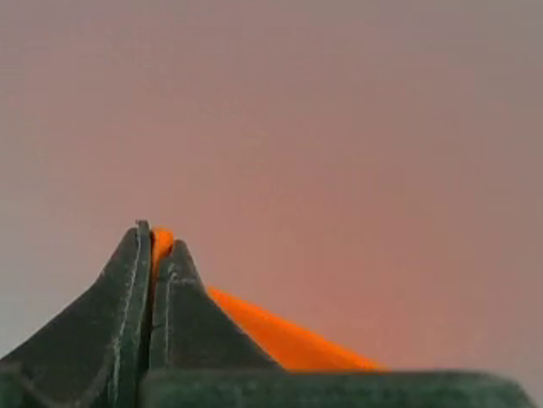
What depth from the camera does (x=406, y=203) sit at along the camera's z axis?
1.786 feet

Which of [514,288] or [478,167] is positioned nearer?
[478,167]

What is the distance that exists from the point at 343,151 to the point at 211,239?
13.2 cm

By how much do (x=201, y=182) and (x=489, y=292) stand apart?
280mm

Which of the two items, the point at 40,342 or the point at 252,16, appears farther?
the point at 252,16

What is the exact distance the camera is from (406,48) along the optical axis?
0.455 m

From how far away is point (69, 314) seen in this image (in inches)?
3.83

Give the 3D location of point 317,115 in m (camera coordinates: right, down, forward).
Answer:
(0.032, -0.063, 0.485)

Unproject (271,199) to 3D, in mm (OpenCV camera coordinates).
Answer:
(-1, -4, 533)

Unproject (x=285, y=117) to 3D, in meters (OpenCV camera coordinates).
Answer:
(0.009, -0.062, 0.484)

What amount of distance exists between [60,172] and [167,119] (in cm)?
9.7

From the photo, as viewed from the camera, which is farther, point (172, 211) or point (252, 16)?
point (172, 211)

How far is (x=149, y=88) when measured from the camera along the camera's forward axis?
46.0 cm

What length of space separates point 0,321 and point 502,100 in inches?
18.33

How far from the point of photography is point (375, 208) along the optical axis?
1.789ft

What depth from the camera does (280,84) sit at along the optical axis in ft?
1.527

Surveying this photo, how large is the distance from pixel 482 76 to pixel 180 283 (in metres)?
0.407

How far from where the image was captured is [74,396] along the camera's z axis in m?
0.066

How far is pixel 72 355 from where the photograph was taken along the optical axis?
8.2cm

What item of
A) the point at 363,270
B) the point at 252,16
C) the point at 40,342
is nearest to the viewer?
the point at 40,342

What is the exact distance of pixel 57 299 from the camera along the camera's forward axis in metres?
0.590

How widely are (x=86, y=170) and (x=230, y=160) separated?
0.363 feet

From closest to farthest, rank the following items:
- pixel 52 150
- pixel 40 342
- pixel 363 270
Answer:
1. pixel 40 342
2. pixel 52 150
3. pixel 363 270
